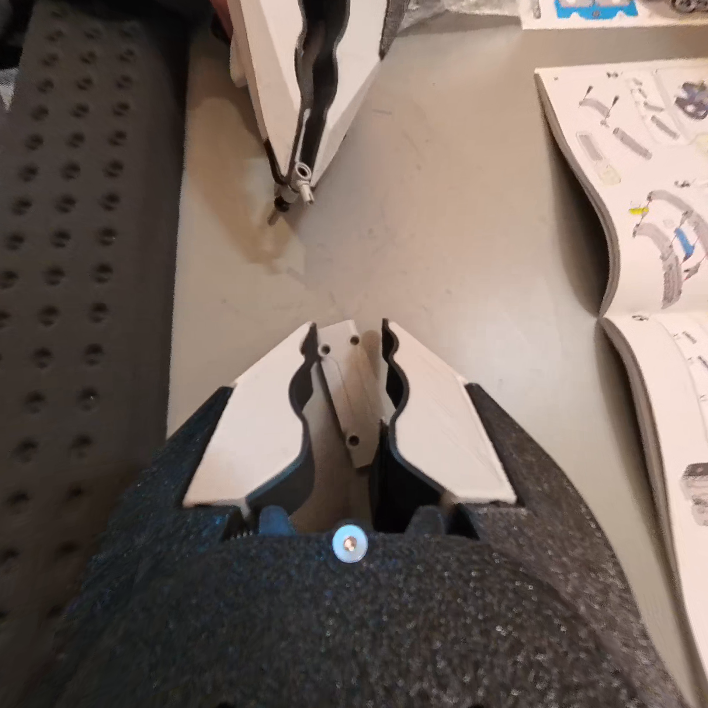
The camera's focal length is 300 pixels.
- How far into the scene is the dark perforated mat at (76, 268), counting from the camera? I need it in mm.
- 153 millimetres
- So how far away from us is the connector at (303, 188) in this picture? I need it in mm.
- 126 millimetres
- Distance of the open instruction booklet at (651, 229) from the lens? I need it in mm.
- 150 millimetres
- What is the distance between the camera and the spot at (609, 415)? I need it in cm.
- 15.1 centimetres
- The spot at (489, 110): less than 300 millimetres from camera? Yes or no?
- Yes
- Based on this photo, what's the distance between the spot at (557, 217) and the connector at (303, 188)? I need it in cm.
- 15.3 centimetres
